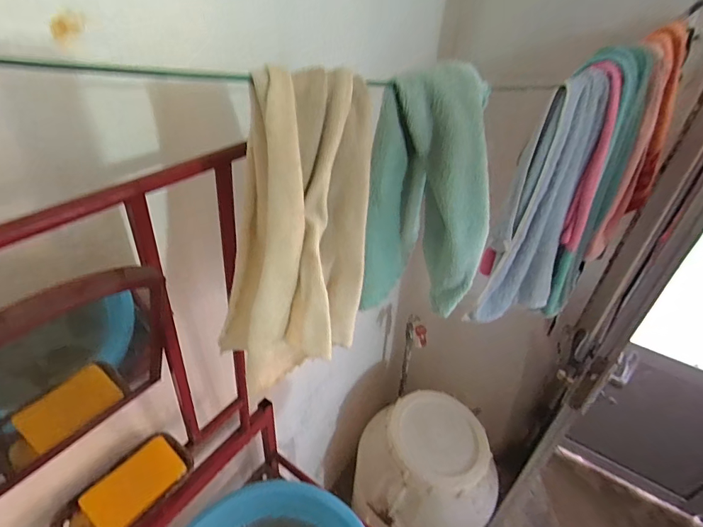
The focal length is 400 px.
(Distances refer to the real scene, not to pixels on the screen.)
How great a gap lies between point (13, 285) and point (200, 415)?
384 millimetres

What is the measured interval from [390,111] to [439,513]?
3.138 ft

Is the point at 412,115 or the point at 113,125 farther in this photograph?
the point at 113,125

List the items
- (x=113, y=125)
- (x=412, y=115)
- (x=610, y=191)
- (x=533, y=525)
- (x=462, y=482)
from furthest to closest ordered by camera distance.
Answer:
(x=533, y=525) → (x=462, y=482) → (x=610, y=191) → (x=113, y=125) → (x=412, y=115)

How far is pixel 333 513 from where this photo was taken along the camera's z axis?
0.668 m

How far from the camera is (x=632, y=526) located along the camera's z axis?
1.405 meters

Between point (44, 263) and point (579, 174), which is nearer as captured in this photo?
point (44, 263)

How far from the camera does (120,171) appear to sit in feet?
1.288

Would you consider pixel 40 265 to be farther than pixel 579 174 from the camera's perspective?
No

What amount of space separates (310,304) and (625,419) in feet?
5.329

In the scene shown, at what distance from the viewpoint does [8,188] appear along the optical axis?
1.057 feet

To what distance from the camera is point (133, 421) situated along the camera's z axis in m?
0.530

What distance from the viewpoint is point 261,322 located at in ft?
1.085

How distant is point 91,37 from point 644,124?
0.798 meters

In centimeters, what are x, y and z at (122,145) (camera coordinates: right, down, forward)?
(-22.3, -11.5, 38.8)

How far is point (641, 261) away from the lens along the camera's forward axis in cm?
98.9

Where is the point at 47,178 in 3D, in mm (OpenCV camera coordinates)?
(-262, -73, 343)

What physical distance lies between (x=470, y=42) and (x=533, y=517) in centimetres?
154.4

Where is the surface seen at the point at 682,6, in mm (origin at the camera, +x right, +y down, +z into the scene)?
(572, -445, 686)

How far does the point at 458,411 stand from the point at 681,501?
3.506ft

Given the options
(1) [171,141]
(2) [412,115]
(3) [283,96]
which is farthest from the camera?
(1) [171,141]

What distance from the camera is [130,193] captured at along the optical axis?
310mm

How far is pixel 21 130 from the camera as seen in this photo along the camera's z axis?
0.318 metres
